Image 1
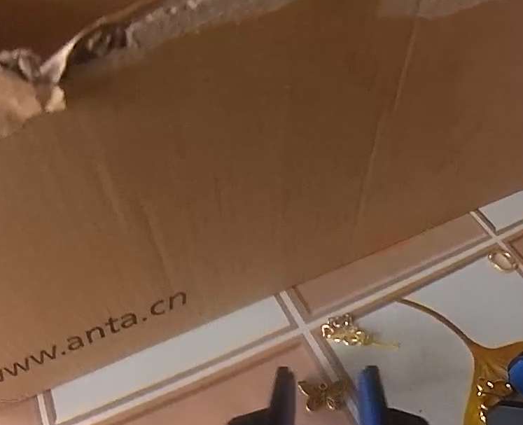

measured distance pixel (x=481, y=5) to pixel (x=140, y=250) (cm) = 11
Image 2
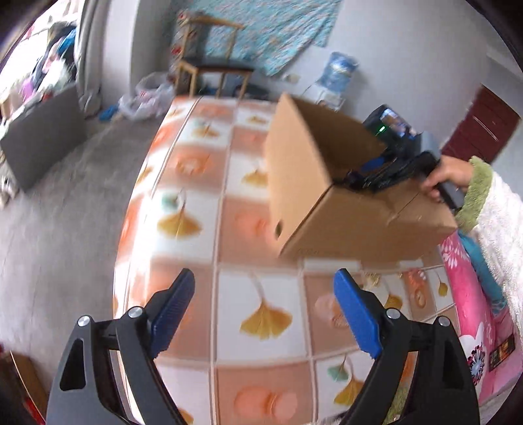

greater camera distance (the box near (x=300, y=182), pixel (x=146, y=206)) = pixel (x=146, y=206)
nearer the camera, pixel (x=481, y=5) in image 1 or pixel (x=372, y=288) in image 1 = pixel (x=481, y=5) in image 1
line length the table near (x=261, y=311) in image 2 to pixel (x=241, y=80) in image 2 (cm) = 165
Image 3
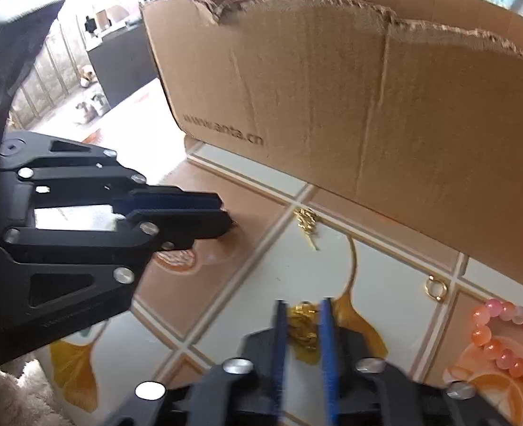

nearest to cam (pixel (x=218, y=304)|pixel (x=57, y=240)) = pixel (x=57, y=240)
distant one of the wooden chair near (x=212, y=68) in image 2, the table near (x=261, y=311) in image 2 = wooden chair
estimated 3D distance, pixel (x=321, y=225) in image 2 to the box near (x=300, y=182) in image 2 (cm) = 4
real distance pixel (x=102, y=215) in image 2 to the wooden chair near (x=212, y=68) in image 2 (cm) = 93
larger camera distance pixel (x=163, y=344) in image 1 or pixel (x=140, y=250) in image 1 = pixel (x=163, y=344) in image 1
